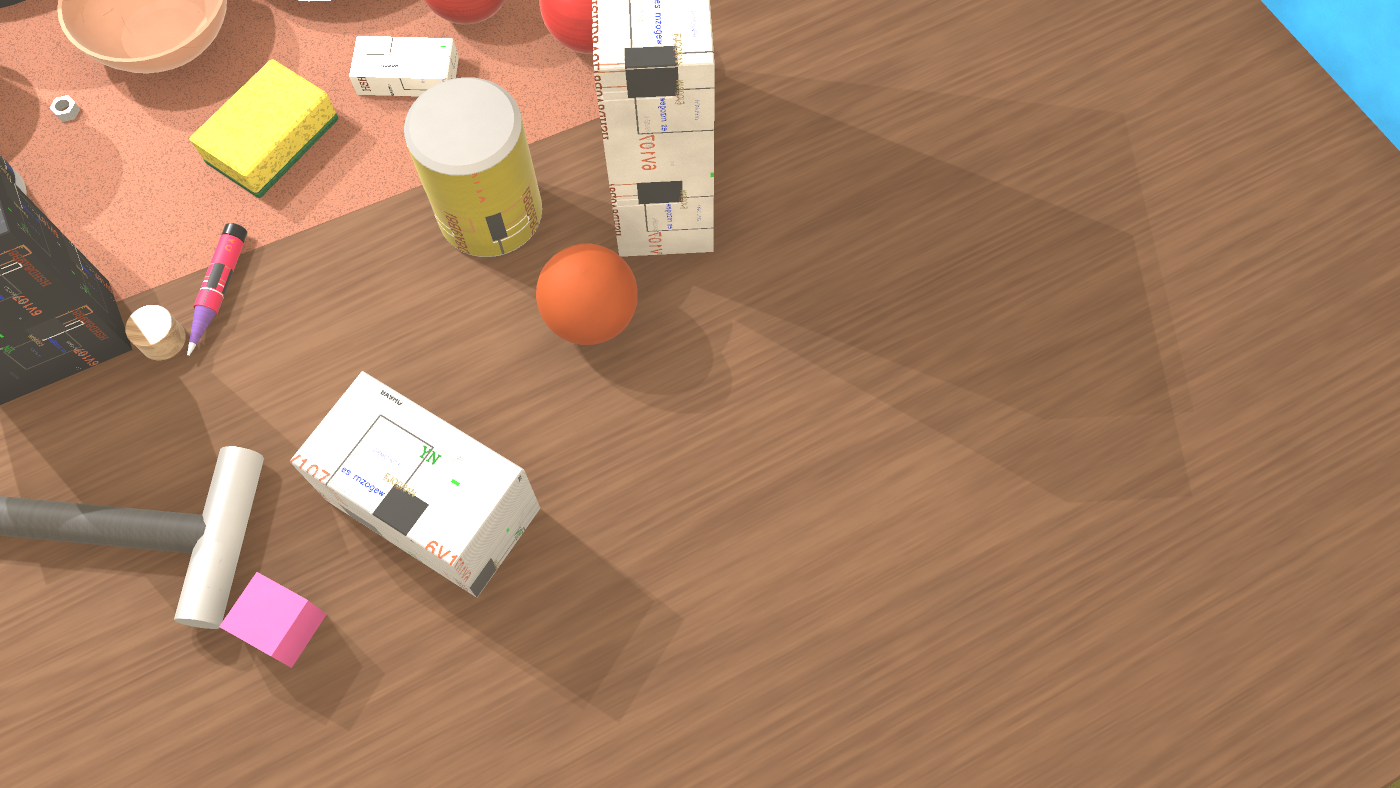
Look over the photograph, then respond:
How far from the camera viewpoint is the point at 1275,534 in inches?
29.63

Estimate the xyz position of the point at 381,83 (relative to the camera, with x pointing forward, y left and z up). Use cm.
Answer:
(87.6, 23.4, 22.8)

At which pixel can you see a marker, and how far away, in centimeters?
[216, 280], 81.3 centimeters

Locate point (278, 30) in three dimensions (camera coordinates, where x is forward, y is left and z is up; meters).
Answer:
(0.915, 0.323, 0.279)

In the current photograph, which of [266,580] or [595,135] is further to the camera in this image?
[595,135]

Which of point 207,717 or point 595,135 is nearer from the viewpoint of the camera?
point 207,717

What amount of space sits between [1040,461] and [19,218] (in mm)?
639

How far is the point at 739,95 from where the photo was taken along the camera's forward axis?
2.915ft

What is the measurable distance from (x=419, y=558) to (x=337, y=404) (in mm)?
108

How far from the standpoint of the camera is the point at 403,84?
2.875 ft

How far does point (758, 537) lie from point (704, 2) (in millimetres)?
324

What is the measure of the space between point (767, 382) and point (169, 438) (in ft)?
1.298

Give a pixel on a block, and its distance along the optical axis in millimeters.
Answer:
(273,619), 698 millimeters

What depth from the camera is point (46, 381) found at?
794 mm

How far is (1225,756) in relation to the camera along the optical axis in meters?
0.700

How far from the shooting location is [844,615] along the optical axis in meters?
0.734

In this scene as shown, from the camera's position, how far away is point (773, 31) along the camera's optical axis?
912 mm

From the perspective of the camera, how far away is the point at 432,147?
0.741 metres
